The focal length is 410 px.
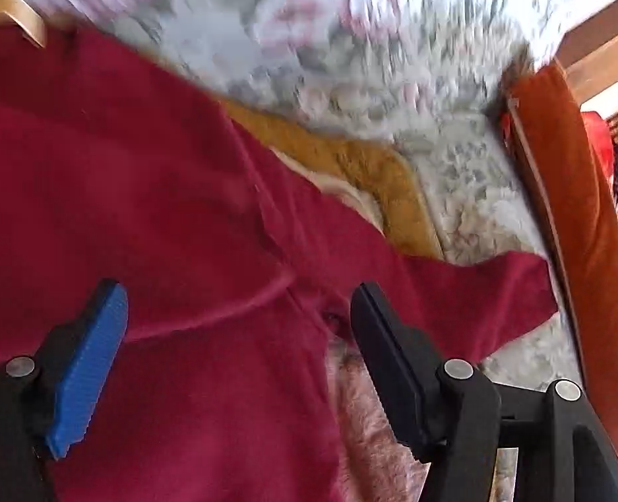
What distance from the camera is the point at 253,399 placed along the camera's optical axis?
7.43 inches

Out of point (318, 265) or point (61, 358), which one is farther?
point (318, 265)

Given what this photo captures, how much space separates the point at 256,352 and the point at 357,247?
0.143 meters

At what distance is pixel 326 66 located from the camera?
338mm

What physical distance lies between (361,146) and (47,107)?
339 millimetres

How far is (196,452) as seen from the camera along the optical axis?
0.502 feet

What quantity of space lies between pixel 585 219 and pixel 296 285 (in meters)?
0.423

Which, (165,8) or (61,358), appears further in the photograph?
(165,8)

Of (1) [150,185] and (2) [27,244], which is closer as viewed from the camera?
(2) [27,244]

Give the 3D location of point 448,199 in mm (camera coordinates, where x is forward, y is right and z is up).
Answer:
(457, 164, 55)

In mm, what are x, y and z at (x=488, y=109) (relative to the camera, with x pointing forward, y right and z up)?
(543, 277, 197)

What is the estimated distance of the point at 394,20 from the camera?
34.6cm

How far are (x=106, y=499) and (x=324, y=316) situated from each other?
0.164m

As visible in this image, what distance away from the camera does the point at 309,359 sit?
225 mm

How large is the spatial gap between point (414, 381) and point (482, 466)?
2.8 cm

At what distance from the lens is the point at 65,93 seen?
173 mm

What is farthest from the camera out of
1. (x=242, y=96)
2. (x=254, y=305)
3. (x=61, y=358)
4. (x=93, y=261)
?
(x=242, y=96)

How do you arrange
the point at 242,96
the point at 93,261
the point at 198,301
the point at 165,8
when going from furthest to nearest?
the point at 242,96 > the point at 165,8 > the point at 198,301 > the point at 93,261

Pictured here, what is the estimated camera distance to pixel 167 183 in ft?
0.622

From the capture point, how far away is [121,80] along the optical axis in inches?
8.17

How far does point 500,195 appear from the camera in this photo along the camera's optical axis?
19.03 inches

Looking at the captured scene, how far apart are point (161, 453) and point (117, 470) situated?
21 mm

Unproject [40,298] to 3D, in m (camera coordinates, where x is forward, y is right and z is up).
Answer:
(0.121, -0.093, -0.020)
